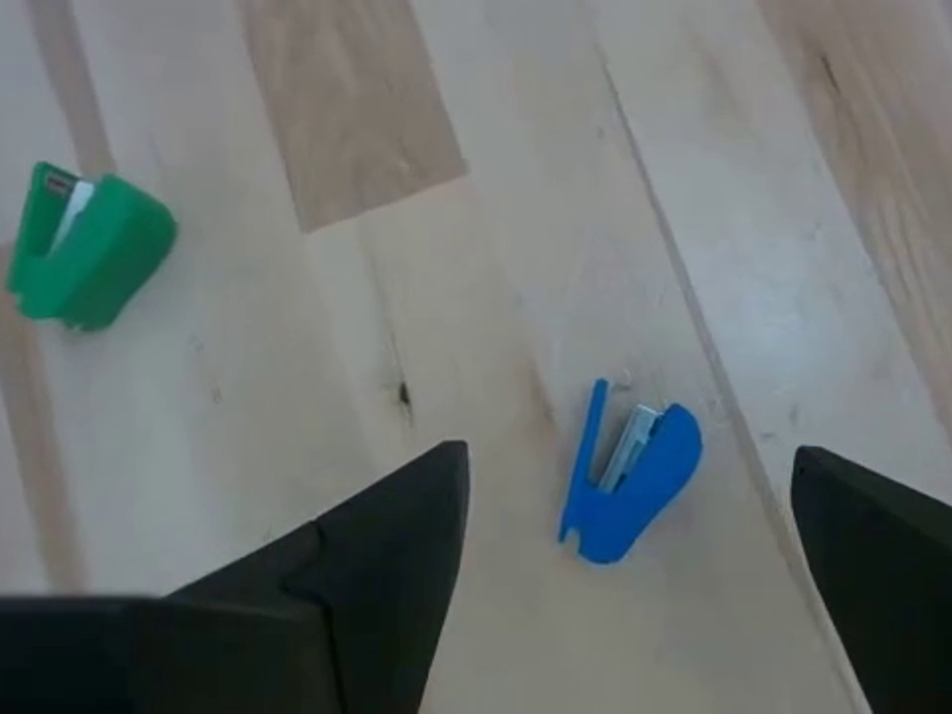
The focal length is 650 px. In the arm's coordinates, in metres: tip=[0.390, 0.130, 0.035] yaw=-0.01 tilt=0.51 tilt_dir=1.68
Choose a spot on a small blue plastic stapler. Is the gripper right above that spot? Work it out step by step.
Small blue plastic stapler: at (623, 473)
Spot straight below the gripper: (631, 466)
Gap right in the picture ≈ -0.001 m
Gap up in the picture ≈ -0.001 m
Picture right, in the arm's axes = (cos(yaw), sin(yaw)) = (cos(-0.01), sin(-0.01)) = (1.000, -0.010)
Picture up, in the arm's axes = (-sin(yaw), cos(yaw)) = (0.010, 1.000)
Move = gap right × picture right + gap up × picture up = -0.001 × (1.000, -0.010) + (-0.001) × (0.010, 1.000) = (-0.001, -0.001) m
New position = tip + move = (0.390, 0.130) + (-0.001, -0.001) = (0.389, 0.129) m
Length of the move = √((-0.001)² + (-0.001)²) = 0.001 m
Lined up (within 0.02 m)? 0.001 < 0.02, so yes
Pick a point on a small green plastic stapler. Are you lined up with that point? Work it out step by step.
Small green plastic stapler: at (88, 244)
Spot straight below the gripper: (631, 466)
Gap right in the picture ≈ -0.130 m
Gap up in the picture ≈ 0.052 m
Picture right, in the arm's axes = (cos(yaw), sin(yaw)) = (cos(-0.01), sin(-0.01)) = (1.000, -0.010)
Picture up, in the arm's axes = (-sin(yaw), cos(yaw)) = (0.010, 1.000)
Move = gap right × picture right + gap up × picture up = -0.130 × (1.000, -0.010) + 0.052 × (0.010, 1.000) = (-0.129, 0.053) m
New position = tip + move = (0.390, 0.130) + (-0.129, 0.053) = (0.261, 0.183) m
Length of the move = √((-0.129)² + 0.053²) = 0.139 m
Lined up (within 0.02 m)? 0.139 ≥ 0.02, so no
